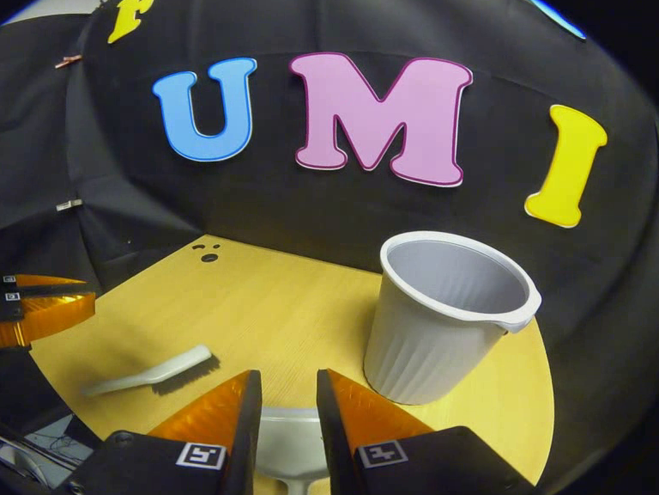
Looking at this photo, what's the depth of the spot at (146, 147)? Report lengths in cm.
The depth is 73.3 cm.
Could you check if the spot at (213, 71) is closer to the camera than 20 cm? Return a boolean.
false
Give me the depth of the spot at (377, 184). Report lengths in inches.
It's roughly 23.4 in from the lens.
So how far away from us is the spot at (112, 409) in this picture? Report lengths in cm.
The depth is 25.9 cm.
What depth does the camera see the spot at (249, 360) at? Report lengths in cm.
Roughly 42.8 cm from the viewpoint.
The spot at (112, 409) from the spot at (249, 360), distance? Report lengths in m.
About 0.272 m.
